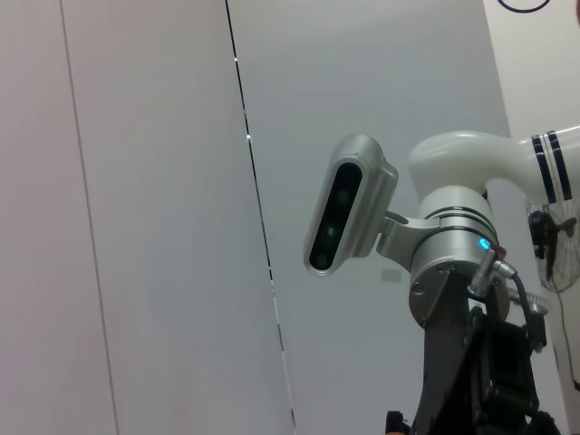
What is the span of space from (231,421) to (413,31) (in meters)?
0.631

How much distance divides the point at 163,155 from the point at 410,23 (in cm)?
44.5

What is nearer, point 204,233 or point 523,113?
point 204,233

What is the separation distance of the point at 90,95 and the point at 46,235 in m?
0.166

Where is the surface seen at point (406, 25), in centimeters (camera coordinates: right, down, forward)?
(18.9, -30.0, 85.9)

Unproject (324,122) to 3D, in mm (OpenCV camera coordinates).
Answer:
(67, -159, 902)

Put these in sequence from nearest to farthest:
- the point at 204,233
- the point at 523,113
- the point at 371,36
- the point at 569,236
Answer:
the point at 204,233 → the point at 371,36 → the point at 523,113 → the point at 569,236

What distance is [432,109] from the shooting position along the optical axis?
847mm

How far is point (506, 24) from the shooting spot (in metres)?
2.337

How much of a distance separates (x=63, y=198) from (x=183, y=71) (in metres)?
0.327

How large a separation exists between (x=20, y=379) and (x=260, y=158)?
57.8cm

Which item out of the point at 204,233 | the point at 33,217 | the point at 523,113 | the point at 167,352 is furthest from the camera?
the point at 523,113

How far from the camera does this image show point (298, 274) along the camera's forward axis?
919 mm

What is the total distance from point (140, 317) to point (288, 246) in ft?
1.232

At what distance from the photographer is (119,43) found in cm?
63.8

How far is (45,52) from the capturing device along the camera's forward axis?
52.3 cm

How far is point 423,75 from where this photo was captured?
85.1 cm

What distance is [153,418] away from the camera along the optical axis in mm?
584

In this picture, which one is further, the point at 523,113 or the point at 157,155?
the point at 523,113

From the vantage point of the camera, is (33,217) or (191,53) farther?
(191,53)

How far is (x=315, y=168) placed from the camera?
0.908 m

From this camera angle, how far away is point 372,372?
2.880 ft

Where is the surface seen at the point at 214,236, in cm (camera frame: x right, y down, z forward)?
(-9.8, 2.3, 77.5)
